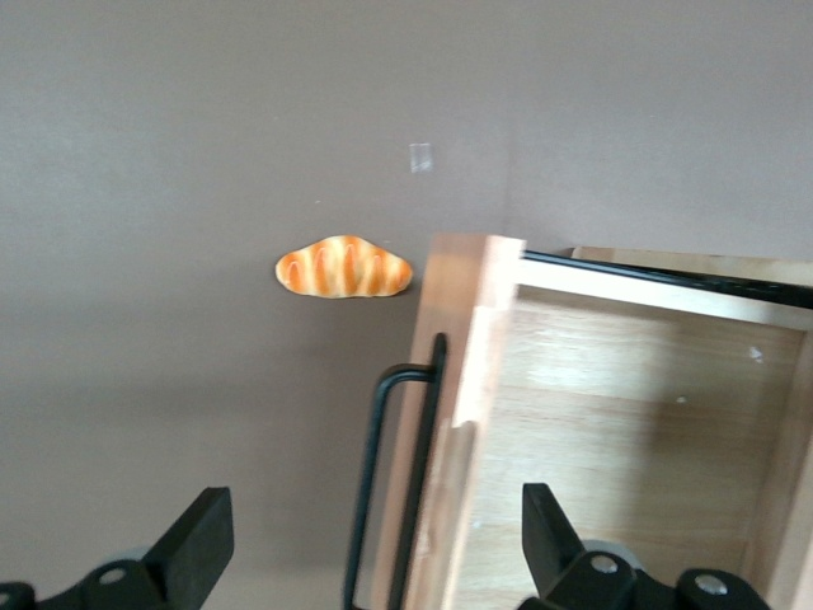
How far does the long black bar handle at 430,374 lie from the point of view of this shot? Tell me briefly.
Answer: Estimated at 0.269 m.
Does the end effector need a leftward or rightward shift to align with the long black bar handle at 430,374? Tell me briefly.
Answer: The answer is right.
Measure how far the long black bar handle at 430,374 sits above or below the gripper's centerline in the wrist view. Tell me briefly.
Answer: Just 0.001 m up.
